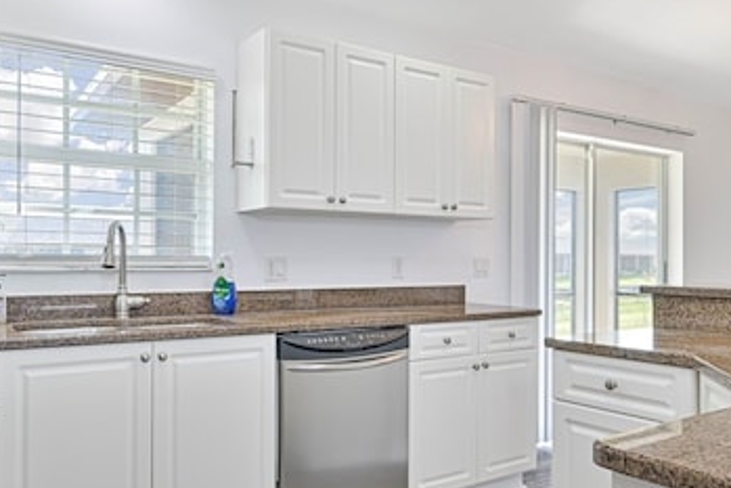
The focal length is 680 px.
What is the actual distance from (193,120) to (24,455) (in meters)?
1.65

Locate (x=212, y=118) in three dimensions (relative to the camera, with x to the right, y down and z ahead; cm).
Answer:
(-71, -58, 325)

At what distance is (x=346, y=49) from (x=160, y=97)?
2.91ft

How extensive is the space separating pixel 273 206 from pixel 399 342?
2.73 ft

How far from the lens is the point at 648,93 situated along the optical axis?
16.7ft

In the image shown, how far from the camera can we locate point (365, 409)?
290cm

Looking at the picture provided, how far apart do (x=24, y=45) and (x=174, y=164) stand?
741 millimetres

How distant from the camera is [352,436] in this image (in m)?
2.86

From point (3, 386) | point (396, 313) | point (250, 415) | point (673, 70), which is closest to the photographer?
point (3, 386)

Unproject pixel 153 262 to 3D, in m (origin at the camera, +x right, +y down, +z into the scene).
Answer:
(-0.94, 0.09, 3.07)

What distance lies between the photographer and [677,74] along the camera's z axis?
16.3 ft

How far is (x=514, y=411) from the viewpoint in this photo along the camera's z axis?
3.40 m

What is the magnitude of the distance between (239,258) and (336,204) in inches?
21.1

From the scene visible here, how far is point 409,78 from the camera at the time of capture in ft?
11.4

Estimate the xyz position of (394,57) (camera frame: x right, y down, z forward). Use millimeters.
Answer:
(150, -916, 3410)

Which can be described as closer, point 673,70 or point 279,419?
point 279,419

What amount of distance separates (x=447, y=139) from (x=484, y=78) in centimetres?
45

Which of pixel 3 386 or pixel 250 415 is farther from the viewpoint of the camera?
pixel 250 415

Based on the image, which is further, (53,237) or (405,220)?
(405,220)

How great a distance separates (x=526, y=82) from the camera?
4.35 meters

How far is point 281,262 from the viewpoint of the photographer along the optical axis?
3411 mm

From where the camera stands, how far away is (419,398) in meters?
3.08

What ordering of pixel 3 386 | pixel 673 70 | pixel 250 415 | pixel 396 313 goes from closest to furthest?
1. pixel 3 386
2. pixel 250 415
3. pixel 396 313
4. pixel 673 70
